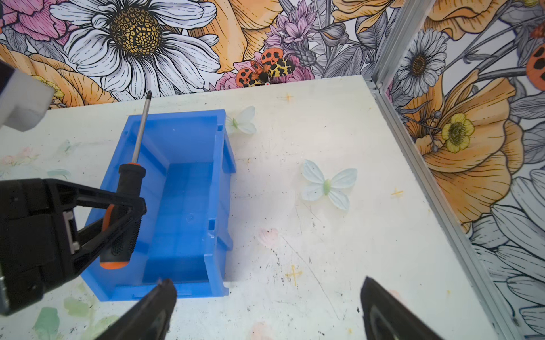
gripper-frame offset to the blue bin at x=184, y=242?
134 millimeters left, 143 millimeters down, 177 millimeters forward
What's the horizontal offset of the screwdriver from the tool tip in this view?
133 millimeters left
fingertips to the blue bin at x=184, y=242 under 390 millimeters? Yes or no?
Yes
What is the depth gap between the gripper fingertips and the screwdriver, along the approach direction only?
63 millimeters
